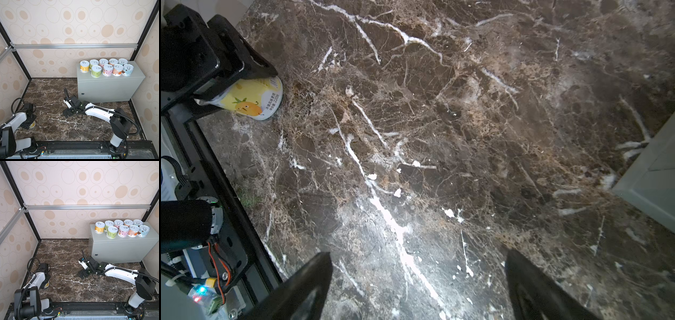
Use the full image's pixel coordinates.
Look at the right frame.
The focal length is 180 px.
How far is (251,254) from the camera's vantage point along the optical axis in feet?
0.81

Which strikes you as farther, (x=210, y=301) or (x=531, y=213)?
(x=210, y=301)

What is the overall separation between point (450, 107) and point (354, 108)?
130 millimetres

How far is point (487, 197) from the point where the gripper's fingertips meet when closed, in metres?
0.12

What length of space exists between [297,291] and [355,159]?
6.86 inches

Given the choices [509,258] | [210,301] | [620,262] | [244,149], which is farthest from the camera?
[244,149]

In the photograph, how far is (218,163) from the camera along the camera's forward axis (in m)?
0.30

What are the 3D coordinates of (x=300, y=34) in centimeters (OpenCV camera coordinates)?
(-19.2, -19.0, 29.3)

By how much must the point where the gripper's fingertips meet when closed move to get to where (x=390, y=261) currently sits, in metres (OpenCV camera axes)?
(-0.030, 0.061, 0.111)

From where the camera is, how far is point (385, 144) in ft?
0.74

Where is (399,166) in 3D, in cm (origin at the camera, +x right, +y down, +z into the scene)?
(-2.2, 1.0, 21.8)

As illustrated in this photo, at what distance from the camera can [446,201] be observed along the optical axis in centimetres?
19.9

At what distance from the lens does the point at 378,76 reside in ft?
0.80

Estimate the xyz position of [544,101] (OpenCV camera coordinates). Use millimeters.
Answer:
(131, -55, 188)

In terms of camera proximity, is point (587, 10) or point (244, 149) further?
point (244, 149)

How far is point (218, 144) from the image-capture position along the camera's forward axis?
307mm

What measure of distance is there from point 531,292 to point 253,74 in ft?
1.07

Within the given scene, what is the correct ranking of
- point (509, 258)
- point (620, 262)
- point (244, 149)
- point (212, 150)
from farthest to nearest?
point (212, 150) > point (244, 149) > point (620, 262) > point (509, 258)

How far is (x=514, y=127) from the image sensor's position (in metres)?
0.19

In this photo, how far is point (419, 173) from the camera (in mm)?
211

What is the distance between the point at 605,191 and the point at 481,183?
0.11m

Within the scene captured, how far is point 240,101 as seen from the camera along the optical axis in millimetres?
244

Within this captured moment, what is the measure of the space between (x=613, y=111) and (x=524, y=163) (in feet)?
0.30

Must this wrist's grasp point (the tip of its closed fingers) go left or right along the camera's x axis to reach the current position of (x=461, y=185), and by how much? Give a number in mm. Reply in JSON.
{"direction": "right", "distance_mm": 49}

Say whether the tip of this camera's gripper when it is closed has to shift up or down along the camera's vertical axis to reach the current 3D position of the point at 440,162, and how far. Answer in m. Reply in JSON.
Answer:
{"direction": "up", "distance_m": 0.046}

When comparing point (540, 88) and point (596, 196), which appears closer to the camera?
point (596, 196)

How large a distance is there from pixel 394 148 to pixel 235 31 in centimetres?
23.0
